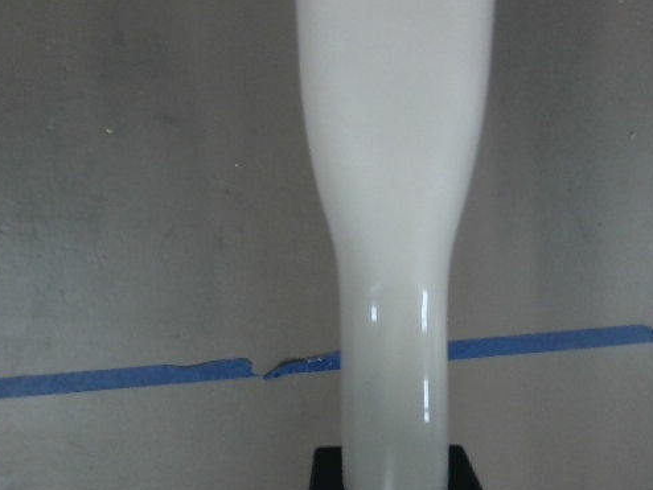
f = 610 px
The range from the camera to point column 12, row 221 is 264 mm.
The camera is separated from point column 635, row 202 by 276 mm.
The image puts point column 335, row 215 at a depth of 138 mm.
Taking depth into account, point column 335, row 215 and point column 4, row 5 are 188 mm apart.
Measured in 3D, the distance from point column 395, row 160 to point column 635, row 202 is 193 mm.
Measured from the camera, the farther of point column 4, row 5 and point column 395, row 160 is point column 4, row 5.
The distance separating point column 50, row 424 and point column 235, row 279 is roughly 112 mm.
